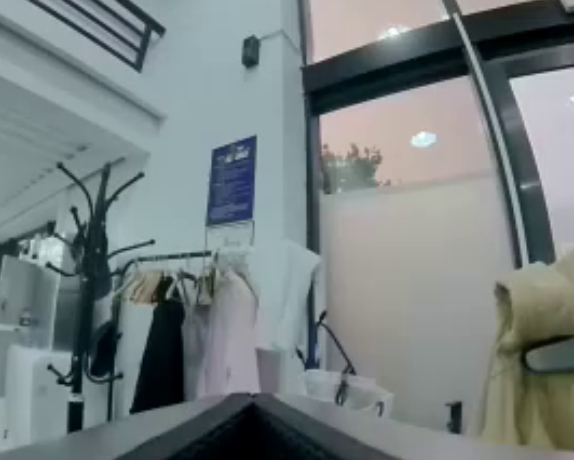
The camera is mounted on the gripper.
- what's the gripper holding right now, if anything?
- nothing
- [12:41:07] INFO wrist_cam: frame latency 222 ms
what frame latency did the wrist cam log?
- the wrist cam logged a frame latency of 222 ms.
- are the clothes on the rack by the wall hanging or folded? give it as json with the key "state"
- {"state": "hanging"}
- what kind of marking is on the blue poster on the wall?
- white text
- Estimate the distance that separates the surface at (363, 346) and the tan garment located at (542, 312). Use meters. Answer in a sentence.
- distance from the surface at (363, 346) to the tan garment located at (542, 312) is roughly 1.30 m
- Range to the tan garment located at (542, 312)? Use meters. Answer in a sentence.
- From where the picture was taken, the tan garment located at (542, 312) is about 0.24 m away.
